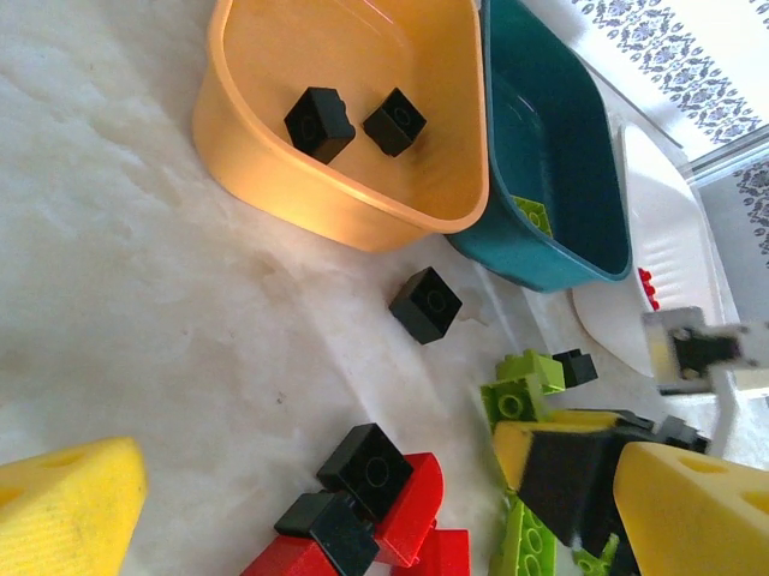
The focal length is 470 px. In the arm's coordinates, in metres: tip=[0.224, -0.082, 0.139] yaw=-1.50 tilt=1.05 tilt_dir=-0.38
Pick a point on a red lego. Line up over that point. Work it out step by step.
Red lego: pixel (401, 533)
Spot straight below the gripper: (181, 486)
Offset right in the image ≈ 0.087 m
Offset up in the image ≈ -0.017 m
Image right, in the arm's axes = (cos(yaw), sin(yaw)) = (cos(-1.50), sin(-1.50)) = (0.071, -0.997)
Image up, in the arm's axes = (-sin(yaw), cos(yaw)) = (0.997, 0.071)
Move = offset right × image right + offset up × image up = 0.087 × (0.071, -0.997) + (-0.017) × (0.997, 0.071) = (-0.011, -0.088) m
Target = tip + move = (0.224, -0.082) + (-0.011, -0.088) = (0.213, -0.170) m
Length of the move = √((-0.011)² + (-0.088)²) = 0.089 m
Already lined up (within 0.02 m)? 0.089 ≥ 0.02, so no
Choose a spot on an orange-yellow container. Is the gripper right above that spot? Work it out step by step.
Orange-yellow container: pixel (373, 201)
Spot straight below the gripper: (181, 486)
Offset right in the image ≈ 0.042 m
Offset up in the image ≈ 0.118 m
Image right, in the arm's axes = (cos(yaw), sin(yaw)) = (cos(-1.50), sin(-1.50)) = (0.071, -0.997)
Image up, in the arm's axes = (-sin(yaw), cos(yaw)) = (0.997, 0.071)
Move = offset right × image right + offset up × image up = 0.042 × (0.071, -0.997) + 0.118 × (0.997, 0.071) = (0.121, -0.033) m
Target = tip + move = (0.224, -0.082) + (0.121, -0.033) = (0.345, -0.115) m
Length of the move = √(0.121² + (-0.033)²) = 0.125 m
Lined up (within 0.02 m)? 0.125 ≥ 0.02, so no
